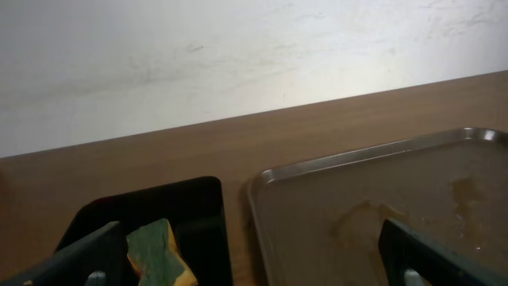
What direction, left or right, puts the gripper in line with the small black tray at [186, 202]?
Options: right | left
left
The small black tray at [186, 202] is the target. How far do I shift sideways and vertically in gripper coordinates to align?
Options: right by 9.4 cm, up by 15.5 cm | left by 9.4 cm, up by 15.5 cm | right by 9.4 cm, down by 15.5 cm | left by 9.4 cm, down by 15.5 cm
left by 9.4 cm, down by 15.5 cm
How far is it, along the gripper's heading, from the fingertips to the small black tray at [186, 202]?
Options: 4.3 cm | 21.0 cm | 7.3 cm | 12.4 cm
21.0 cm
